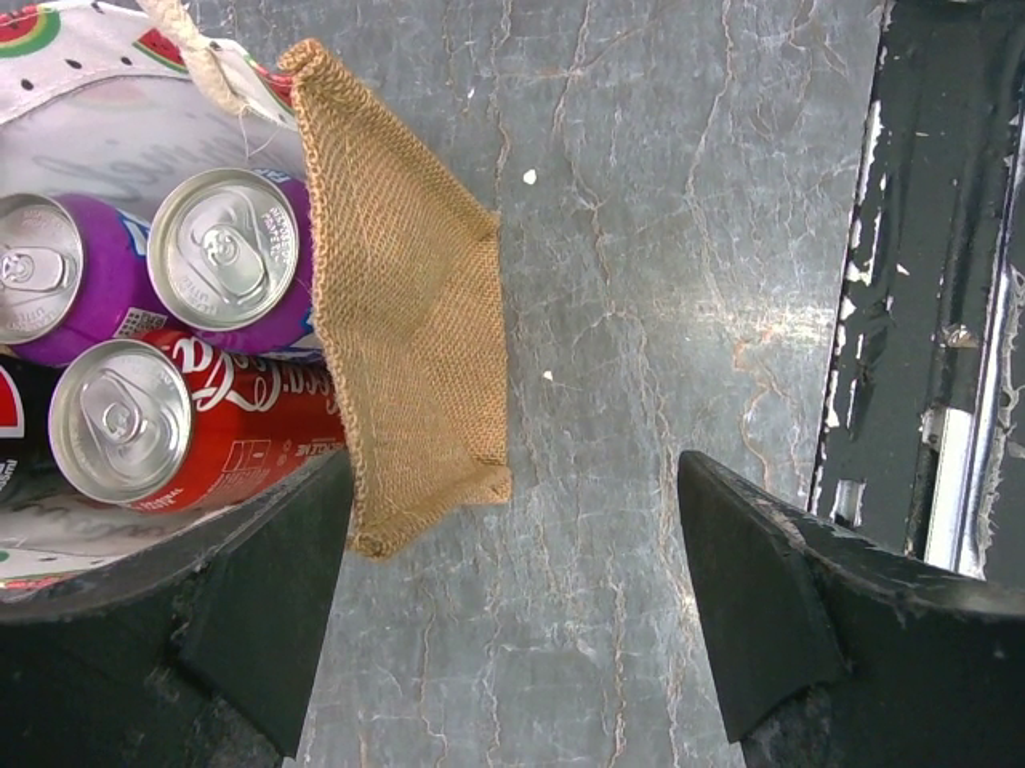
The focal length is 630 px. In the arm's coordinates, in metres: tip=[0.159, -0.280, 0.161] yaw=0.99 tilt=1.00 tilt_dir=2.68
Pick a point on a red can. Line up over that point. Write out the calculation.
Red can: pixel (160, 424)
Where the gripper would land: (575, 455)
Error right in the picture ~ -0.122 m
Error up in the picture ~ 0.012 m
Picture right, in the arm's axes = (cos(yaw), sin(yaw)) = (cos(0.99), sin(0.99)) = (0.549, 0.836)
Picture up, in the arm's axes = (-sin(yaw), cos(yaw)) = (-0.836, 0.549)
Move = error right * picture right + error up * picture up = -0.122 * (0.549, 0.836) + 0.012 * (-0.836, 0.549) = (-0.077, -0.095) m
Goal = tip + move = (0.159, -0.280) + (-0.077, -0.095) = (0.082, -0.375) m
Length of the move = sqrt((-0.077)**2 + (-0.095)**2) = 0.122 m
Already lined up (within 0.02 m)? 0.122 >= 0.02, so no
